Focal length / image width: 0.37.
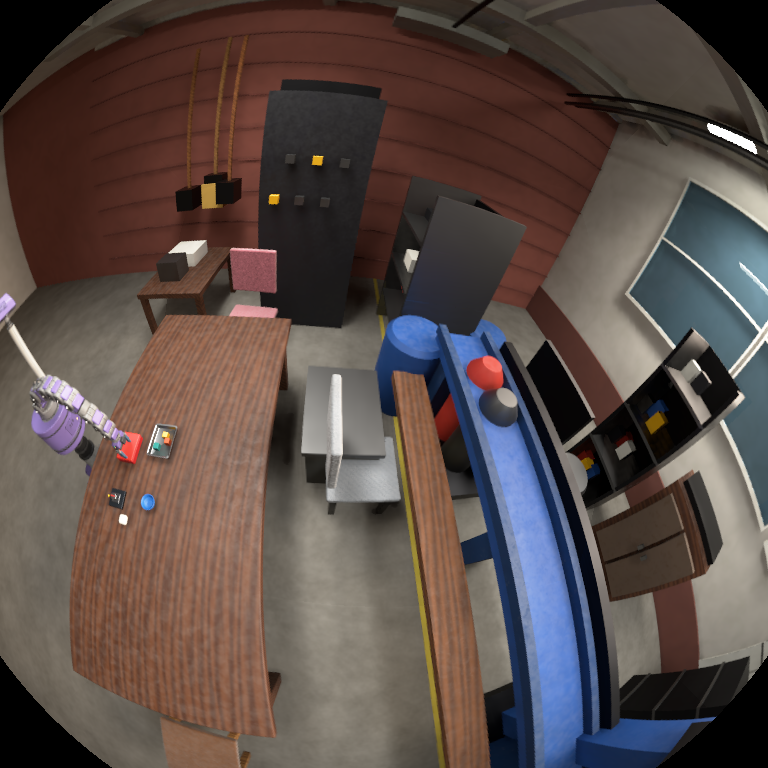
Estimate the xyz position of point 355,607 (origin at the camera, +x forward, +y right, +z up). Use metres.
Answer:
(1.568, -0.202, -1.584)

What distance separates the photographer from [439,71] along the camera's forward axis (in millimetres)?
1926

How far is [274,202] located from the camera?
6.818ft

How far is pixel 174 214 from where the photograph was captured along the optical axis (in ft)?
9.615

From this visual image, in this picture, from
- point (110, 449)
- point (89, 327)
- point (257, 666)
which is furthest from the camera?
point (89, 327)

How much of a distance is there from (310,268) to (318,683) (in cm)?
365.3

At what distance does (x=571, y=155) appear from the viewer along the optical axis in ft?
8.834

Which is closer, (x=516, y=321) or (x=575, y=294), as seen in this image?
(x=575, y=294)

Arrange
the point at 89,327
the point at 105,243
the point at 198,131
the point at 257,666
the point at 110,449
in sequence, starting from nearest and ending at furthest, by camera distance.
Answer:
the point at 257,666
the point at 110,449
the point at 198,131
the point at 89,327
the point at 105,243

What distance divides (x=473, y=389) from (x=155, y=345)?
2.444 metres

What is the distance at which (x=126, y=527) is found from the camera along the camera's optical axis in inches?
36.10

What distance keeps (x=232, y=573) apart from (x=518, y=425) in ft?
6.246

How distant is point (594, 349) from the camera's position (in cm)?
352.4

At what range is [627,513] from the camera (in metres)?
1.851

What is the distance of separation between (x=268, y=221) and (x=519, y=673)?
3.802 meters

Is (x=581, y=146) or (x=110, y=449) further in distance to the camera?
(x=581, y=146)

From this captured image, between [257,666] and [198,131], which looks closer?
[257,666]

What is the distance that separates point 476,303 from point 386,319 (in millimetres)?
1534

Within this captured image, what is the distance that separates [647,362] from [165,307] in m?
6.566

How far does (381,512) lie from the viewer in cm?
205.1

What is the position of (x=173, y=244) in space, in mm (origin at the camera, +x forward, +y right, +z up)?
(3296, -3394, 2249)

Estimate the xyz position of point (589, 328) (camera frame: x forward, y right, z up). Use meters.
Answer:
(3.615, 3.254, 0.879)

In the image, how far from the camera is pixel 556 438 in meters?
1.551
